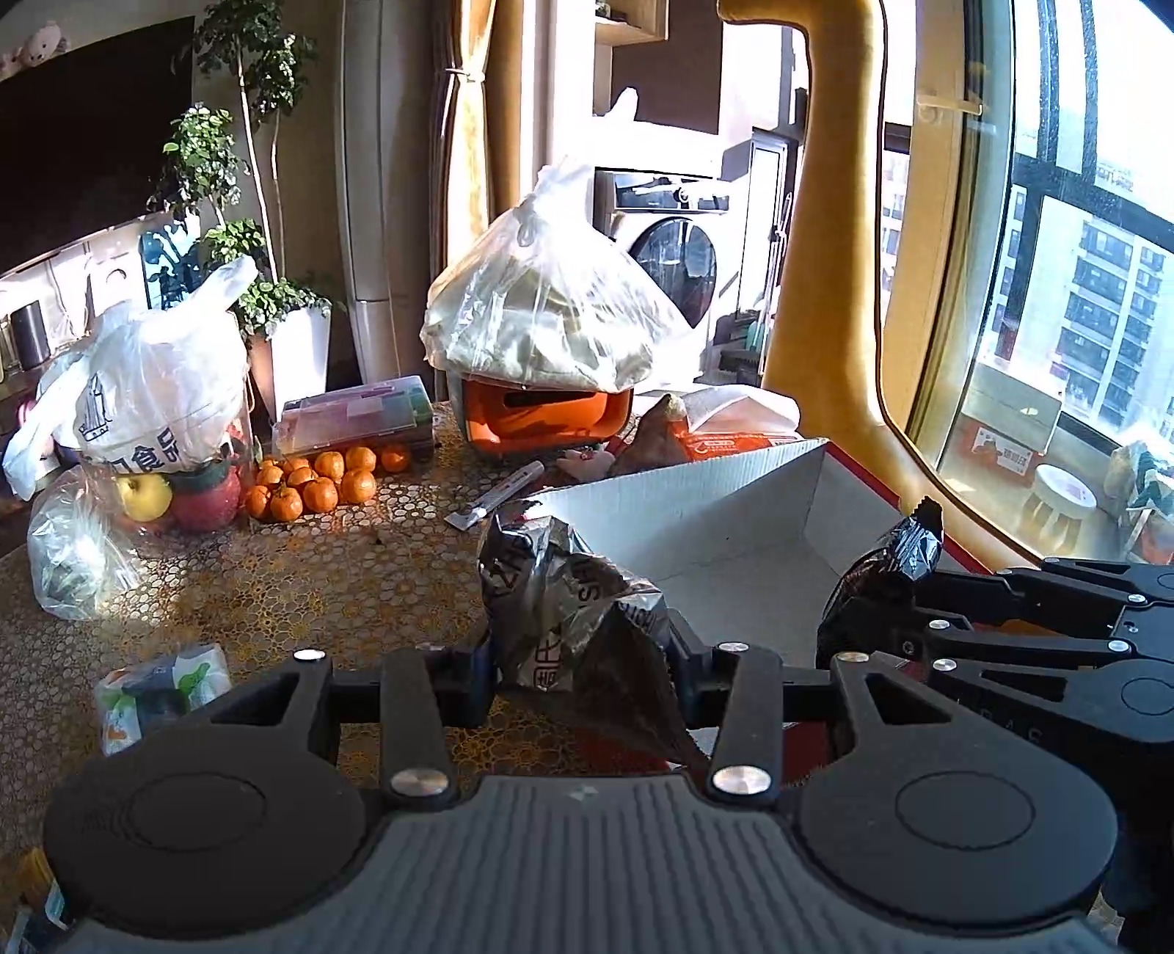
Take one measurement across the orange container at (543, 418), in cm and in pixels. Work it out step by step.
True span: about 17.5 cm
Opposite edges: (464, 416), (623, 427)
Apparent span = sqrt((623 - 464)^2 + (427 - 416)^2) = 159 px
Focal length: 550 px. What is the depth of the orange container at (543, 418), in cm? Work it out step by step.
Distance from the camera = focal length * true span / apparent span = 550 * 17.5 / 159 = 60.5 cm
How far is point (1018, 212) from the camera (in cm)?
60.1
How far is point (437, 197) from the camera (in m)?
1.319
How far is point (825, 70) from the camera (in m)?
0.482
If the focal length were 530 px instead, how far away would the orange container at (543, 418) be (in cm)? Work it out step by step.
Distance from the camera = focal length * true span / apparent span = 530 * 17.5 / 159 = 58.3 cm
